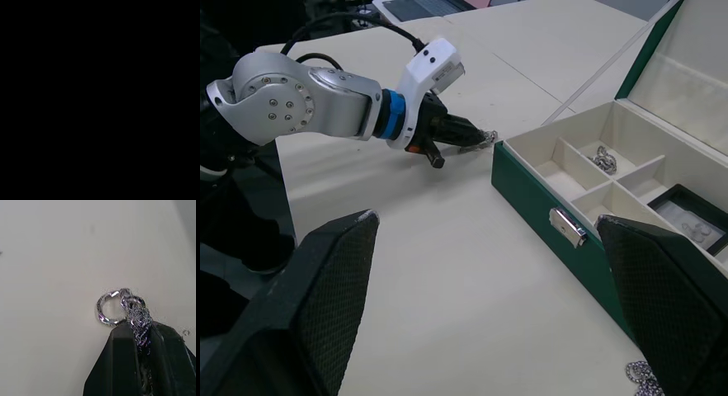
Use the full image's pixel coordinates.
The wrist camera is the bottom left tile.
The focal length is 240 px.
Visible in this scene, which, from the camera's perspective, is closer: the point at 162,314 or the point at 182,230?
the point at 162,314

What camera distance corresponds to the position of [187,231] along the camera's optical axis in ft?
0.48

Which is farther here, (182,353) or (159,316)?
(159,316)

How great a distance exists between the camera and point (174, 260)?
0.442ft

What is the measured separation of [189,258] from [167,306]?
0.122 feet

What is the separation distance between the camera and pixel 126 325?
9.2 centimetres

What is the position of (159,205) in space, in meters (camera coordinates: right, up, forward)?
(0.044, 0.066, 0.166)

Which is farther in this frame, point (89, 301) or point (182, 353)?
point (89, 301)

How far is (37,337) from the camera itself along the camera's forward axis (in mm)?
114

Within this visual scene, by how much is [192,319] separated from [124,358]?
60 millimetres

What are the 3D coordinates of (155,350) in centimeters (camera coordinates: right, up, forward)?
(1.9, -1.7, 7.4)

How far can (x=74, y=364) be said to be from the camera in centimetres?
10.5

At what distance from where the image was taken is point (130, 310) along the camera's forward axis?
0.331 ft

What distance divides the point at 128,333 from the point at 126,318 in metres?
0.02

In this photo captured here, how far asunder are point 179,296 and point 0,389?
0.09 metres

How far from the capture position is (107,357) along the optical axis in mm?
71

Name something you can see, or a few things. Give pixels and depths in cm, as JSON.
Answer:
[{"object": "table", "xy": [17, 343], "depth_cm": 11.4}]

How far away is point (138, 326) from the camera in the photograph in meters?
0.09
